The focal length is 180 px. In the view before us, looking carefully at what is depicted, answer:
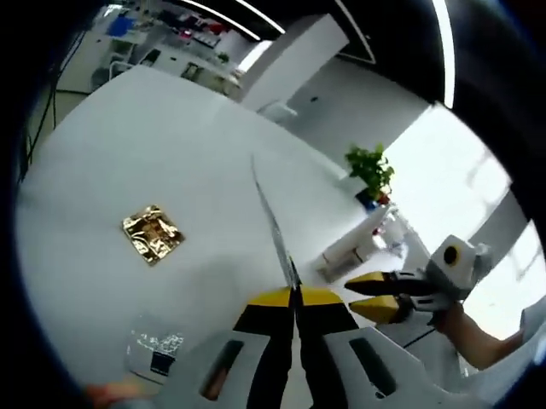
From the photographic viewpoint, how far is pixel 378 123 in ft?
7.734

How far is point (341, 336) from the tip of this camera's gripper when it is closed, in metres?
0.074

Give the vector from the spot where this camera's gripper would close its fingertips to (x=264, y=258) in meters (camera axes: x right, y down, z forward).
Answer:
(-0.037, 0.024, 0.142)

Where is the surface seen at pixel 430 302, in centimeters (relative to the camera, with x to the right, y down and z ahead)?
(16.1, 10.8, 14.1)

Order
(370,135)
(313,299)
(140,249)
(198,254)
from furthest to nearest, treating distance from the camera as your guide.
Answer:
(370,135), (198,254), (140,249), (313,299)

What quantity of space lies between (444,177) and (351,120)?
1.703 meters

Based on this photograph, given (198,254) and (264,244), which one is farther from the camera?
(264,244)

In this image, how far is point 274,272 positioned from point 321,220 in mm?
282

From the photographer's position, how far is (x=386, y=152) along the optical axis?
2309 millimetres

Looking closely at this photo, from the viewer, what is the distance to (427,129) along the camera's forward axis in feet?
6.276

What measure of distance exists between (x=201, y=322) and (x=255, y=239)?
16.1cm

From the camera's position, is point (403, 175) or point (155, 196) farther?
point (403, 175)

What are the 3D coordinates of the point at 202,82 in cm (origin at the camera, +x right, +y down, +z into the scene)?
(-206.3, -297.6, 307.0)

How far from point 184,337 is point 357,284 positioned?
7.49 inches

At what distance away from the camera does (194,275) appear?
0.171 m

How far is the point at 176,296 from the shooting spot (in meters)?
0.140

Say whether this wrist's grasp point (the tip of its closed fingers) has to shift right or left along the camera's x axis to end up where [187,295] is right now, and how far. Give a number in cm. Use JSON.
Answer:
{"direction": "left", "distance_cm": 10.5}

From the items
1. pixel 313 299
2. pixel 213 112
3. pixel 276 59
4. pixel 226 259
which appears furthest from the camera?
pixel 276 59

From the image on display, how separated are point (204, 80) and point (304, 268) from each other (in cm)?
464.3

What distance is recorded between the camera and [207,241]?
216 millimetres

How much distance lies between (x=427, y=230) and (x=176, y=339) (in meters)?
2.662

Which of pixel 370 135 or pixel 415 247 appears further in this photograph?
pixel 370 135

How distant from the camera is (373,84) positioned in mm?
2351

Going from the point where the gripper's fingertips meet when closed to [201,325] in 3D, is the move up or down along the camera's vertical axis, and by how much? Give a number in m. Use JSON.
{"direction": "down", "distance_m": 0.066}

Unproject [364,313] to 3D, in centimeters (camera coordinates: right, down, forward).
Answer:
(7.6, 10.8, 15.3)

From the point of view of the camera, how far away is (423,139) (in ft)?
6.457

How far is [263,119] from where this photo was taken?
0.988 meters
